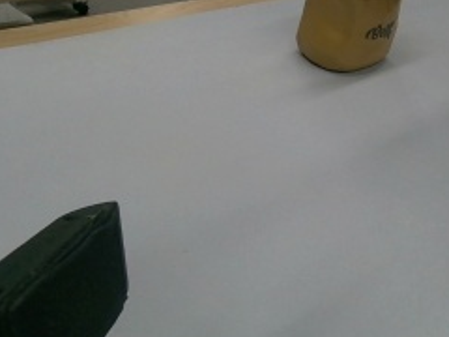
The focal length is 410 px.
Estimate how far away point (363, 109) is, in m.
0.30
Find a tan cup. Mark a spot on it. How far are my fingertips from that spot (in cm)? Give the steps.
Where the fingertips would meet: at (308, 220), depth ≈ 11.4 cm
Tan cup: at (350, 8), depth ≈ 30.4 cm
Ahead = object depth - fingertip depth = 30.4 - 11.4 = 19.0 cm
Right of the fingertips ≈ 4.8 cm
Down from the fingertips ≈ -14.6 cm
Straight-line distance = sqrt(ahead^2 + right^2 + down^2) = sqrt(19.0^2 + 4.8^2 + (-14.6)^2) = 24.4 cm
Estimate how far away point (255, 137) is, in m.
0.26
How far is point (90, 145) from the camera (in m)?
0.24
